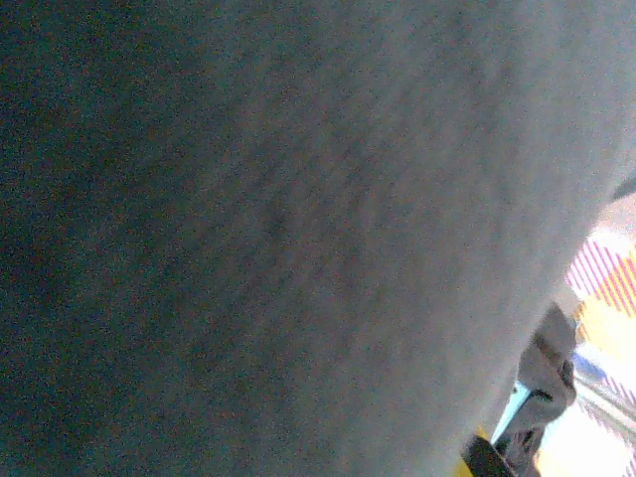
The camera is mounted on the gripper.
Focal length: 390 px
Pixel 580,375 is how far from the camera? Answer in inches. Number only. 23.7
What depth does the camera see pixel 628,355 at? Answer in inches. Number only. 21.0
How far does pixel 555,431 lie from the point of view of this shot? Answer in inches. Number only. 22.8
i need the depth for pixel 617,332
Answer in inches. Number only. 20.7
